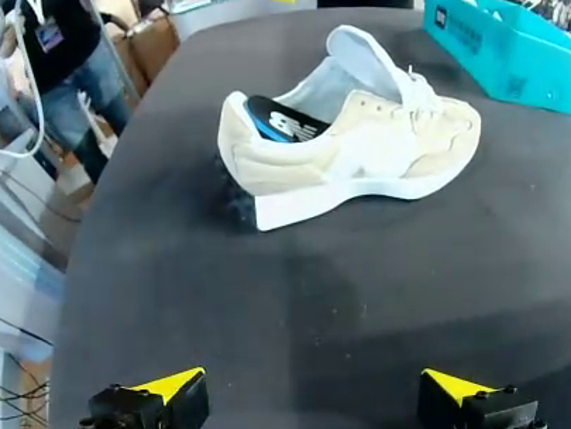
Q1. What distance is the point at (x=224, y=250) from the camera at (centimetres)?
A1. 28.5 centimetres

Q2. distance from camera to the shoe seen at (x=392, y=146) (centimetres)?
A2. 24.6 centimetres

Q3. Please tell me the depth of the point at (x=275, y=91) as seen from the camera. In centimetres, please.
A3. 45.3 centimetres

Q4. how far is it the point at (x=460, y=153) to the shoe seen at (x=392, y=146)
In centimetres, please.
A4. 8.5 centimetres

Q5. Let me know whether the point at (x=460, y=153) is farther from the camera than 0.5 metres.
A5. no

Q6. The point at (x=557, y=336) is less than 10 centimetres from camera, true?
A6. no

